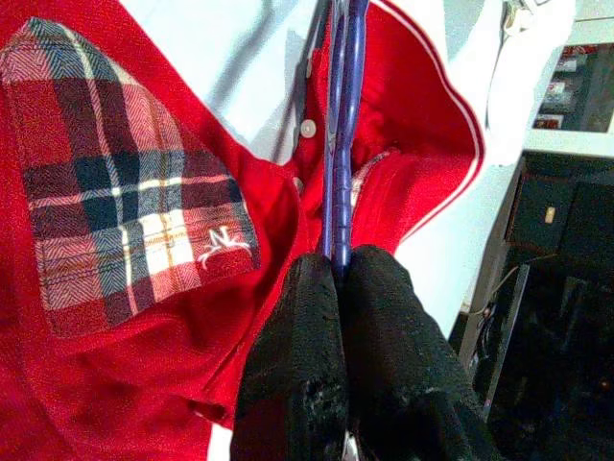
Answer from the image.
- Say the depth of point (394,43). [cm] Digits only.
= 23.8
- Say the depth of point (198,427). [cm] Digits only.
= 19.3
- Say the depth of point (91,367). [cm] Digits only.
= 14.6
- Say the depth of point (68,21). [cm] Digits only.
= 12.5
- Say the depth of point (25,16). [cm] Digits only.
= 11.5
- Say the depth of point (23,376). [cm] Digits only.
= 13.4
